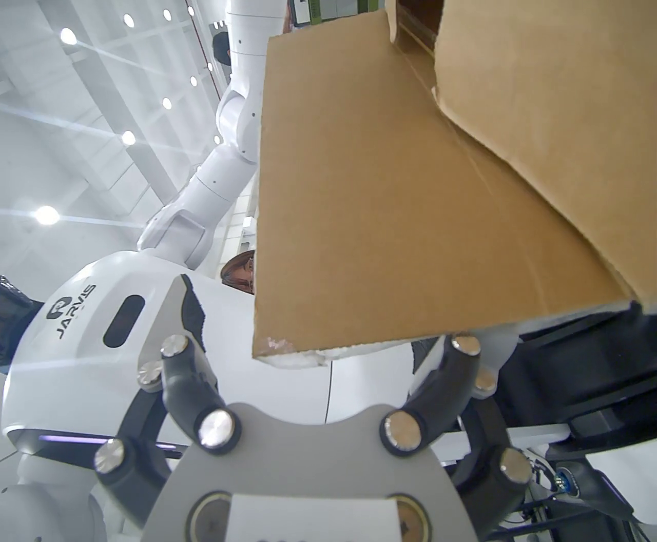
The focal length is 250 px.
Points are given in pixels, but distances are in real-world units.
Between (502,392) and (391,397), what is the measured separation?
426 millimetres

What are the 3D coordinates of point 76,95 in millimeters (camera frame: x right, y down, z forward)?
(-3596, -2487, 3261)

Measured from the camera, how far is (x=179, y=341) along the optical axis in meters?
0.079

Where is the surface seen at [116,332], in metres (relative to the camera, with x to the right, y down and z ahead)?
(-0.239, 0.082, 0.278)

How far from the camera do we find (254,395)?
0.302 meters

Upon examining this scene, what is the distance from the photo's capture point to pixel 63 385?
234 millimetres

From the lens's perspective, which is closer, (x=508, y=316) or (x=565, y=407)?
(x=508, y=316)

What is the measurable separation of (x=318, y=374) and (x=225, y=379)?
117 mm

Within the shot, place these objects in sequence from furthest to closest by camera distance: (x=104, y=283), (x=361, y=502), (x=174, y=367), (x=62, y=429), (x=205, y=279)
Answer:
(x=205, y=279)
(x=104, y=283)
(x=62, y=429)
(x=174, y=367)
(x=361, y=502)

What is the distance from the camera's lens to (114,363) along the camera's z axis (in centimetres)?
26.2

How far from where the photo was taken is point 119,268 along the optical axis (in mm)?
322

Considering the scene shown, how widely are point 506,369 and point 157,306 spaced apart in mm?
720

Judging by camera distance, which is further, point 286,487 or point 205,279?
point 205,279

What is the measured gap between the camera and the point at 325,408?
304mm

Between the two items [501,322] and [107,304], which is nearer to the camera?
[501,322]

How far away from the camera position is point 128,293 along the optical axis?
30.6cm

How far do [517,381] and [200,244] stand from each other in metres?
0.768

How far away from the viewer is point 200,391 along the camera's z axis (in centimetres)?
6.4

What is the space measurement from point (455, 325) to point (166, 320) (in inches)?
4.03

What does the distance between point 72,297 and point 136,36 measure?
6382 mm

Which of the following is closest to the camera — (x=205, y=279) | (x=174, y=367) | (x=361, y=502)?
(x=361, y=502)

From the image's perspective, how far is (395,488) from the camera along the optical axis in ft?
0.155

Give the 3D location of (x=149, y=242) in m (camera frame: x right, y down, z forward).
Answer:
(-0.317, -0.038, 0.449)
